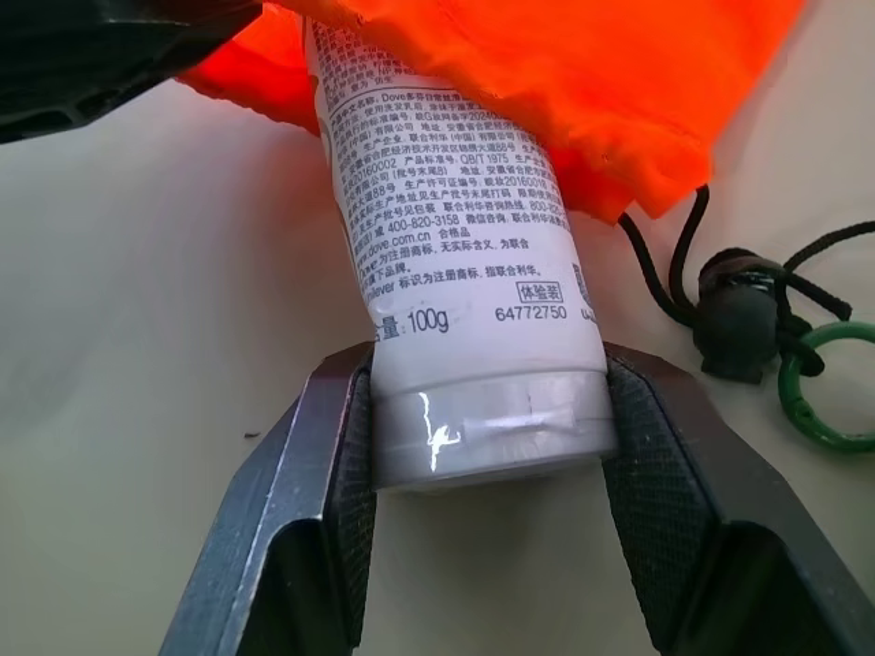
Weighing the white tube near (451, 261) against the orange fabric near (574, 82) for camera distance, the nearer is the white tube.
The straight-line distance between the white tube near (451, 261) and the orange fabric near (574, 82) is 2 inches.
